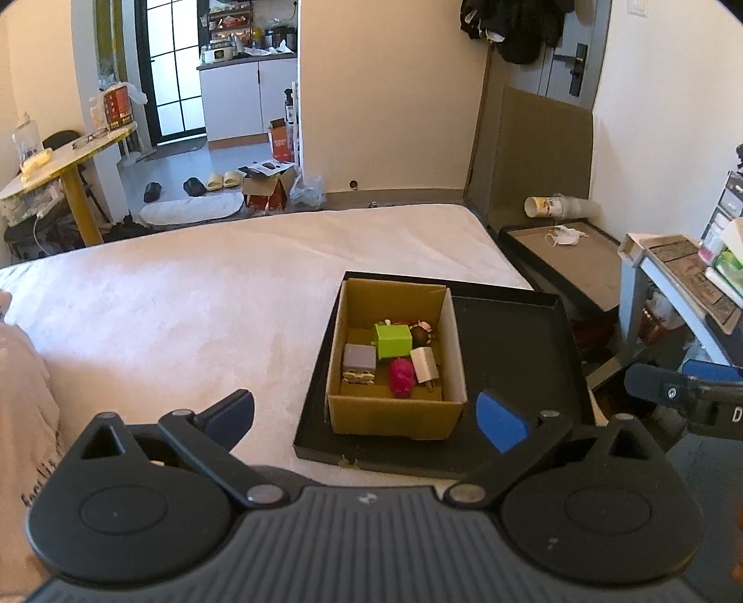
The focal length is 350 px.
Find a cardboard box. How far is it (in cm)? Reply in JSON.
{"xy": [395, 413], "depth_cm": 36.8}
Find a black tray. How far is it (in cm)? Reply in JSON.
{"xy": [511, 334], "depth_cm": 55.9}
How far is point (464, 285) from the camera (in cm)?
60.7
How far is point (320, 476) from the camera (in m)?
0.38
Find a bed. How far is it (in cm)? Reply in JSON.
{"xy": [186, 302], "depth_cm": 59.4}
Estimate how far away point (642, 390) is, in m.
0.14
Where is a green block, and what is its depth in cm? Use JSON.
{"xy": [394, 341], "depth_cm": 47.0}
